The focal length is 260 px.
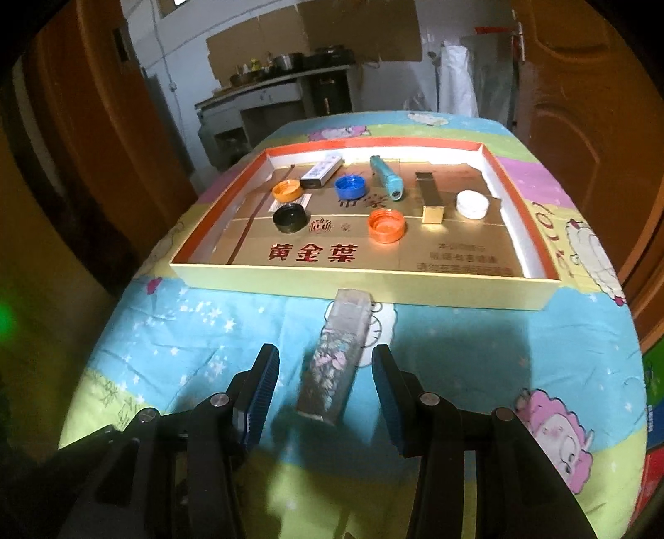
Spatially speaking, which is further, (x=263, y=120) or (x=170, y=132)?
(x=170, y=132)

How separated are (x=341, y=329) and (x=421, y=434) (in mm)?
82

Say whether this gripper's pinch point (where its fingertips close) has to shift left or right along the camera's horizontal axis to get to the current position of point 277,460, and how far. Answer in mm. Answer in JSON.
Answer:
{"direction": "left", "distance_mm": 29}

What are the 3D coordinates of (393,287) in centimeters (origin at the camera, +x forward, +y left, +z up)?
(15.0, -3.9, -0.2)

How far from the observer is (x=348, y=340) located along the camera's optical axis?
5.34 inches

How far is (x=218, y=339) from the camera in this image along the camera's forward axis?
17.4 cm

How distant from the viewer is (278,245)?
0.727ft

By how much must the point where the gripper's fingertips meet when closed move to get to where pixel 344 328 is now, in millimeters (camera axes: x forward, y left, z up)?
(12, -8, 12)

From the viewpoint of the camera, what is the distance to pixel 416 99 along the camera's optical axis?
1050mm

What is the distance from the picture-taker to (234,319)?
183 millimetres

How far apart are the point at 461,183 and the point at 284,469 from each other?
11.66 inches

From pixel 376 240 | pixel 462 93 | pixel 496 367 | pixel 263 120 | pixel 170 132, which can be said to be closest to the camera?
pixel 496 367

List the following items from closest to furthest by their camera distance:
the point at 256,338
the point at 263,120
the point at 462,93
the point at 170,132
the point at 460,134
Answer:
the point at 256,338 < the point at 460,134 < the point at 462,93 < the point at 263,120 < the point at 170,132

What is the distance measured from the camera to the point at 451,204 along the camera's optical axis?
0.215 meters

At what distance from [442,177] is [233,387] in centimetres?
28.1

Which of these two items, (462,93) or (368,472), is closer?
(368,472)

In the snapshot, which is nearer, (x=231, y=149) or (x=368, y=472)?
(x=368, y=472)

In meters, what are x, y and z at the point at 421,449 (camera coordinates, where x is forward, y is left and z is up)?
(0.062, -0.029, -0.051)

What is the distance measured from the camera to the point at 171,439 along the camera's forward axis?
0.061m

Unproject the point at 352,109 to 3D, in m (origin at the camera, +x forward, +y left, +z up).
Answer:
(1.396, -0.169, 1.145)

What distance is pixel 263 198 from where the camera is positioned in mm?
274

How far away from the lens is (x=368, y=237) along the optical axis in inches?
8.14

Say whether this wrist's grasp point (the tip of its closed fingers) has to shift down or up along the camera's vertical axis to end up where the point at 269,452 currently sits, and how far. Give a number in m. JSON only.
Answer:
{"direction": "down", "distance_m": 0.058}

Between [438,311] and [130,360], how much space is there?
9.97 inches

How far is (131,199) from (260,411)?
319 mm

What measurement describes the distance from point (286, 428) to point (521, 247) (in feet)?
0.718

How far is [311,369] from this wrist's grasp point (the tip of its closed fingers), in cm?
1.3
